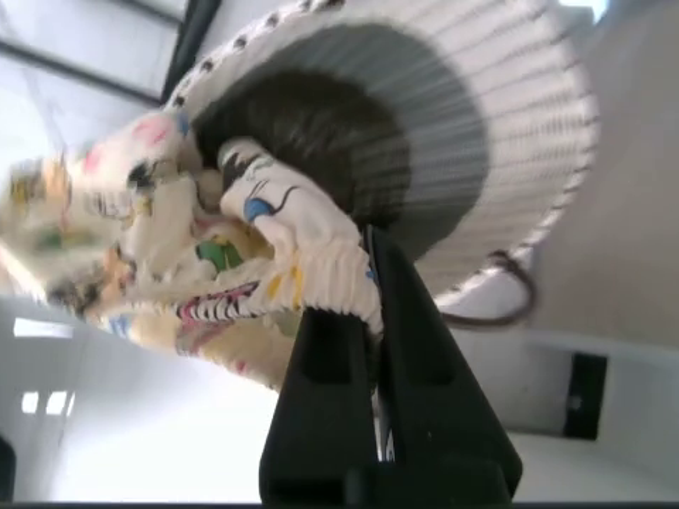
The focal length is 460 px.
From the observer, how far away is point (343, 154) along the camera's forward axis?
0.845 meters

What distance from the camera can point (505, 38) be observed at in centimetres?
56.0

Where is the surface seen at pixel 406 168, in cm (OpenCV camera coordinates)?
(11.8, -15.1, 81.3)

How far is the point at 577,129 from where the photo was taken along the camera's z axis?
1.974 feet

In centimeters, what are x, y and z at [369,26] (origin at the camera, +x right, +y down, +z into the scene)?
(3.7, -28.0, 55.9)

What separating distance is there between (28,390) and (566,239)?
3.771ft

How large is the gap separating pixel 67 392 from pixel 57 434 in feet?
0.217

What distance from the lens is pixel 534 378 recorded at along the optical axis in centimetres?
121.6

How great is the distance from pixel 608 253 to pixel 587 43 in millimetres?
553

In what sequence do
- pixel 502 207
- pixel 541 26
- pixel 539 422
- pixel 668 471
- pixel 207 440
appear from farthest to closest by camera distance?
1. pixel 539 422
2. pixel 668 471
3. pixel 207 440
4. pixel 502 207
5. pixel 541 26

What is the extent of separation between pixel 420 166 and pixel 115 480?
726mm

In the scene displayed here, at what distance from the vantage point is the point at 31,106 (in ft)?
2.142

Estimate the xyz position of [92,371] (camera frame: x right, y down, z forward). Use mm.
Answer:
(-388, 183, 695)

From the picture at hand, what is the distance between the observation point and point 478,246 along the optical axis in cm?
55.9

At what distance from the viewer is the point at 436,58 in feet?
2.059

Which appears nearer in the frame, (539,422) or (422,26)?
(422,26)

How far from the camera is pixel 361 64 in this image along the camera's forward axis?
0.665m

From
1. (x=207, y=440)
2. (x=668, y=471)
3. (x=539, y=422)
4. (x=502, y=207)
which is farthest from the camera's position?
(x=539, y=422)

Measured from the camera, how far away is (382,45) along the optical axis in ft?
2.017

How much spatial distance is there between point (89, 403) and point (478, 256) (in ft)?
2.037

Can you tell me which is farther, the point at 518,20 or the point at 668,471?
the point at 668,471

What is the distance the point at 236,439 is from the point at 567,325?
79.2cm

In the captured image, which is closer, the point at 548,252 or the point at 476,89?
the point at 476,89
